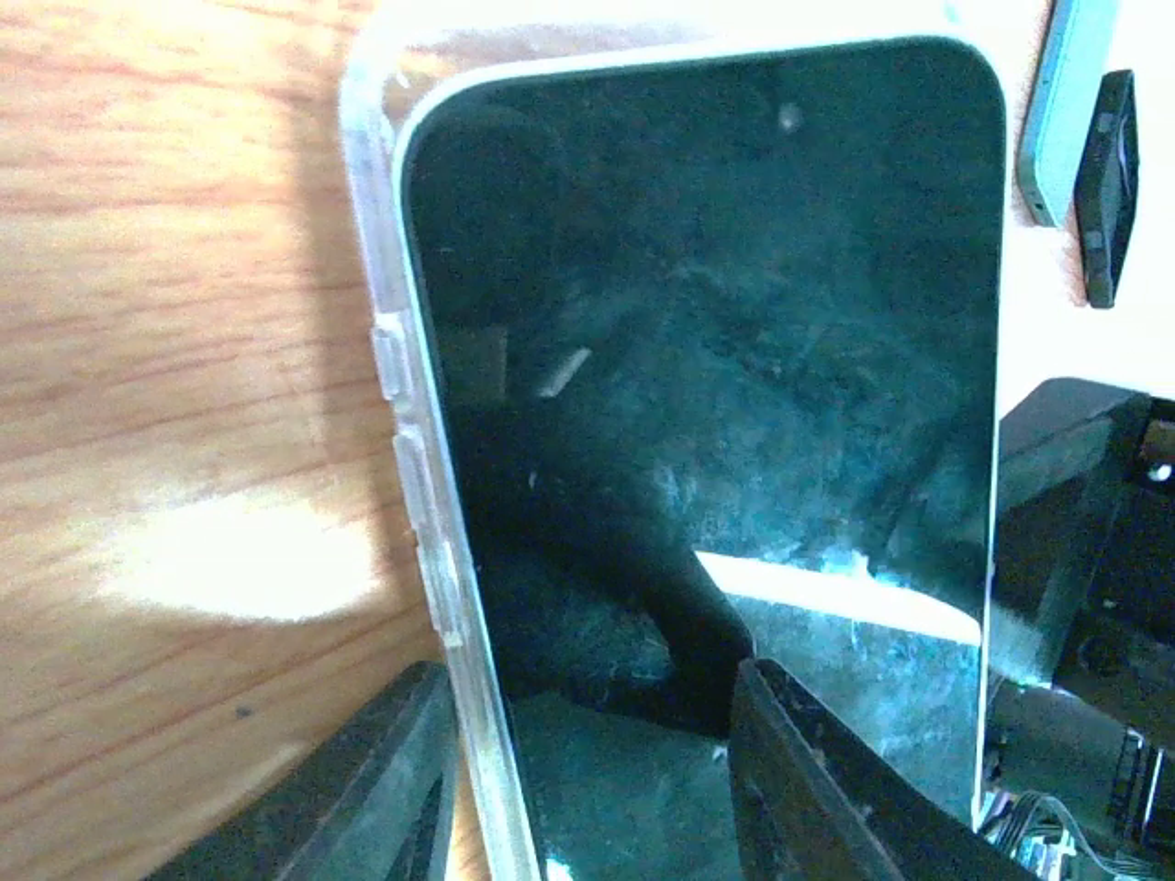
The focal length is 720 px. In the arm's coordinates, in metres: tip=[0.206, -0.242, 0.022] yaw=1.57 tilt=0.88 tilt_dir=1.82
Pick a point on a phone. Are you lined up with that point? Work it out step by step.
Phone: at (687, 329)
Where the gripper would land if lowered vertically: (552, 686)
Offset right in the picture ≈ 0.022 m
Offset up in the picture ≈ 0.048 m
Picture right, in the arm's axes = (cos(yaw), sin(yaw)) = (cos(1.57), sin(1.57)) = (0.001, 1.000)
Picture up, in the arm's axes = (-sin(yaw), cos(yaw)) = (-1.000, 0.001)
Move = offset right × picture right + offset up × picture up = 0.022 × (0.001, 1.000) + 0.048 × (-1.000, 0.001) = (-0.048, 0.022) m
Target = tip + move = (0.206, -0.242) + (-0.048, 0.022) = (0.158, -0.220) m
Distance to move = √((-0.048)² + 0.022²) = 0.053 m
Lined up (within 0.02 m)? 0.053 ≥ 0.02, so no
